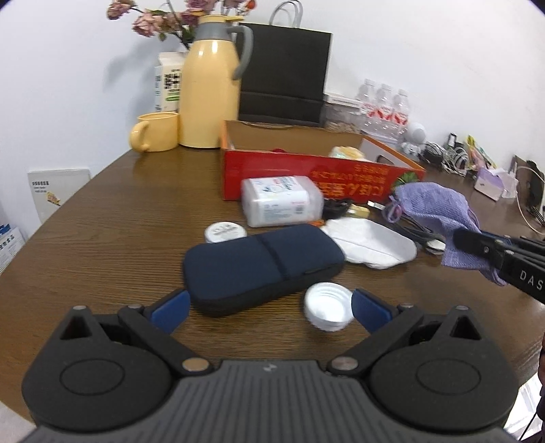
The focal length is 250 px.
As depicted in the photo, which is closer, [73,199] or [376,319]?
[376,319]

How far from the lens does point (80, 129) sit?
702 millimetres

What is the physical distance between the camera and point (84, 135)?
0.717 meters

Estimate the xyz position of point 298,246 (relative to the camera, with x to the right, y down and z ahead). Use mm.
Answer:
(24, 17, 219)

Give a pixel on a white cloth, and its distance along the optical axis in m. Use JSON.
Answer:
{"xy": [372, 243], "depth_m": 0.266}

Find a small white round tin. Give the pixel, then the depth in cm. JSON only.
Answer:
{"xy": [225, 232], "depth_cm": 26.2}

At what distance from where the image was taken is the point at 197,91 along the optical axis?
0.467 meters

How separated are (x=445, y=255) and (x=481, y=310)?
10.5 cm

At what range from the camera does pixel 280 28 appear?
1.699 feet

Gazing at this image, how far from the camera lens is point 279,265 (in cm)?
19.8

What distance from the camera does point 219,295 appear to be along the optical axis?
17.4 cm

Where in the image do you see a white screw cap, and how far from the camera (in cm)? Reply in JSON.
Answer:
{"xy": [328, 312], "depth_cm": 18.6}

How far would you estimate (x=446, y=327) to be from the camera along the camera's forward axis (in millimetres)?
70

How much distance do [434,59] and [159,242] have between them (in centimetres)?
99.5

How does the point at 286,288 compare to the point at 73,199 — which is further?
the point at 73,199

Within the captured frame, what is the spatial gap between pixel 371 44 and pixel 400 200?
27.32 inches

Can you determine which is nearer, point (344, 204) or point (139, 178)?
point (344, 204)

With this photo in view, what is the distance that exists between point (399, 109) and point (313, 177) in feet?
1.961

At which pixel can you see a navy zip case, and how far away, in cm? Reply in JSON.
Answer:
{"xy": [261, 264], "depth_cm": 19.8}

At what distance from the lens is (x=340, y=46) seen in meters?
0.621

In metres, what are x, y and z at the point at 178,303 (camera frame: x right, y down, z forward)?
(-0.047, 0.039, 0.119)
